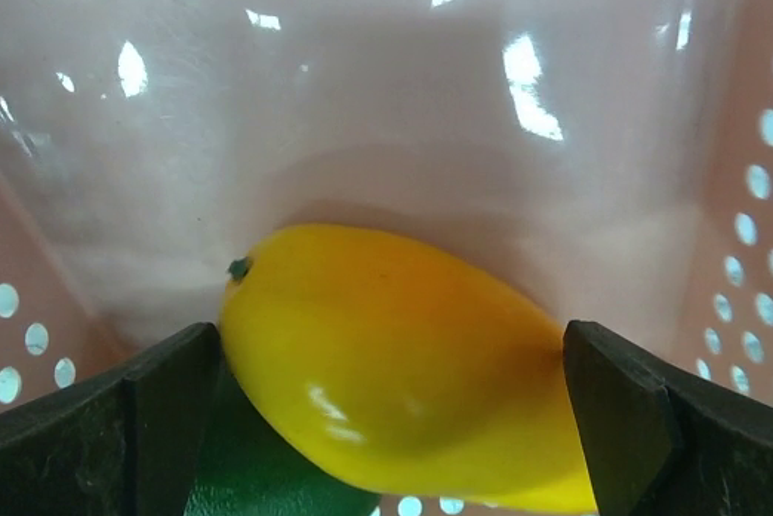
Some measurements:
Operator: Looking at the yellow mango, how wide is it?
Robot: 8 centimetres.
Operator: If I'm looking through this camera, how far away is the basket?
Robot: 14 centimetres.
